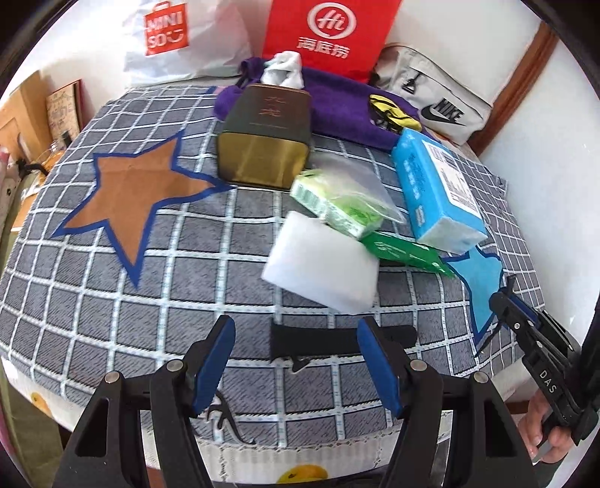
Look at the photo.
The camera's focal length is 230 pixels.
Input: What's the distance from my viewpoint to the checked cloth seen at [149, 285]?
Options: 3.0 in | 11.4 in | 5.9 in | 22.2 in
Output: 5.9 in
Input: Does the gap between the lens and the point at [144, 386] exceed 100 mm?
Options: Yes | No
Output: No
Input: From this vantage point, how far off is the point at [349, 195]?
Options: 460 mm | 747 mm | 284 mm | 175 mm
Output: 175 mm
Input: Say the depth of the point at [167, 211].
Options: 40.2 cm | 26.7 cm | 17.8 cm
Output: 17.8 cm
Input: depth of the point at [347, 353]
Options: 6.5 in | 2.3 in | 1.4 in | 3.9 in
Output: 6.5 in
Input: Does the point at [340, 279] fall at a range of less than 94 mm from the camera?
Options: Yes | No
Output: No
